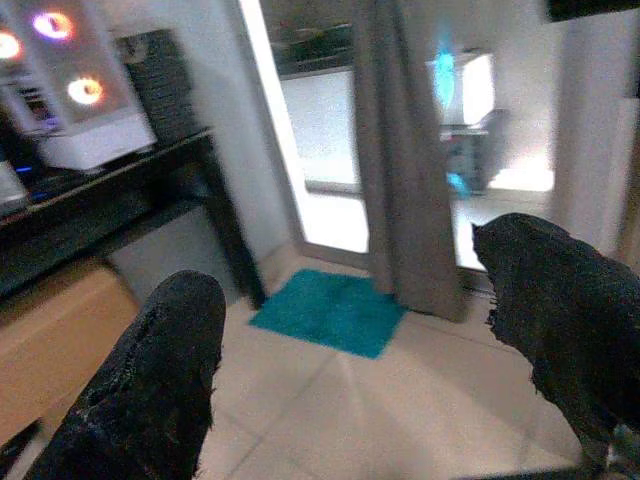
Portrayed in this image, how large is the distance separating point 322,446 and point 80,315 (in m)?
0.689

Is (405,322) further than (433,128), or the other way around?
(405,322)

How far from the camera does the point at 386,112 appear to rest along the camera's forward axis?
2.977 ft

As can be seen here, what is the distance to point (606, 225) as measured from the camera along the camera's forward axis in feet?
2.841

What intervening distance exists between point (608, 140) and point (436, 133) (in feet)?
1.095

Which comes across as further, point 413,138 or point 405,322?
point 405,322

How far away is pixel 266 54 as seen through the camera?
1342 mm

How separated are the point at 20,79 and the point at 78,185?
272mm

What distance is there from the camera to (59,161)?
40.34 inches

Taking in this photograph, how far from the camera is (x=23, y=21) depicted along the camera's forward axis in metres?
0.841

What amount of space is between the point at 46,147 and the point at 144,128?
0.256 m

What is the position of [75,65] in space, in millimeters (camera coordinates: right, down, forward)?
(-568, -394, 909)

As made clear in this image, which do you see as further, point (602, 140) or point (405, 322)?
point (405, 322)

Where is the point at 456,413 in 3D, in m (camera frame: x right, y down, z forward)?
(0.317, 0.418, 0.942)

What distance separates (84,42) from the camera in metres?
0.912

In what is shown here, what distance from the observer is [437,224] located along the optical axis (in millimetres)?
958

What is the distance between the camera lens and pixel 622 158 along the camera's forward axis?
2.605ft

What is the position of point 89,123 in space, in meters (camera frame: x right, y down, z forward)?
(-0.558, -0.271, 0.948)

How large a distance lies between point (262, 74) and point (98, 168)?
62.3 cm

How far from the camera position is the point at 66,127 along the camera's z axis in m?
0.921

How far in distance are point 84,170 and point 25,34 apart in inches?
11.82
